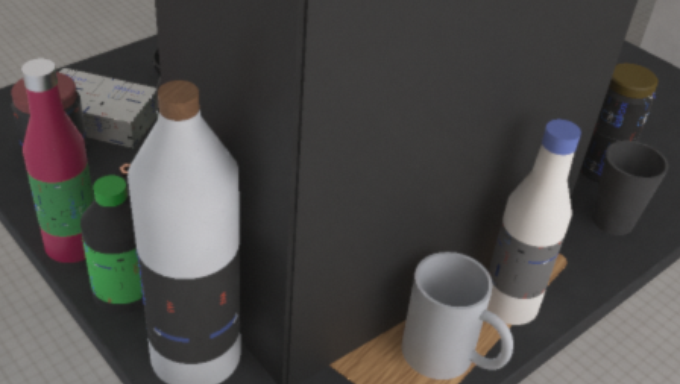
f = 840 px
<question>Say the depth of the mug @ column 447, row 328. [centimetres] No need to be exact. Spell it out.</question>
<answer>Seventy-seven centimetres</answer>
<question>Judging from the image, how far is the bottle @ column 187, row 243 from the cup @ column 624, row 188 (centimetres)? No need to be exact. Spell it out.</question>
<answer>Fifty-two centimetres</answer>
<question>What is the distance between the surface at column 639, row 190 and the mug @ column 447, row 328, measured point to point (centimetres)? No need to be exact. Spell it out.</question>
<answer>Thirty-one centimetres</answer>
<question>Could you check if the bottle @ column 187, row 243 is closer to the camera than 100 centimetres?</question>
<answer>Yes</answer>
<question>Quick one: depth of the cup @ column 624, row 188 (centimetres)? No need to be exact. Spell it out.</question>
<answer>Ninety-four centimetres</answer>
<question>Verify: the surface at column 275, row 229 has smaller depth from the camera than the surface at column 639, row 190.</question>
<answer>Yes</answer>
<question>Give me the range from the camera to the surface at column 120, row 196. [centimetres] No need to be exact. Spell it out.</question>
<answer>Seventy-seven centimetres</answer>
